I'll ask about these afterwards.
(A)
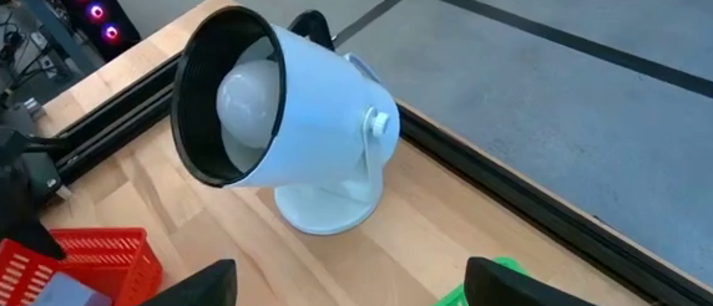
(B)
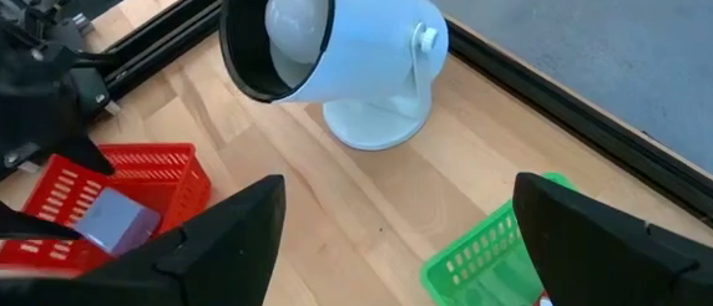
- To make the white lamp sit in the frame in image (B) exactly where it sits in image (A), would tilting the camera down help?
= no
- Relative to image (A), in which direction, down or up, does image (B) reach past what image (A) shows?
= down
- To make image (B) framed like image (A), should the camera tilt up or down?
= up
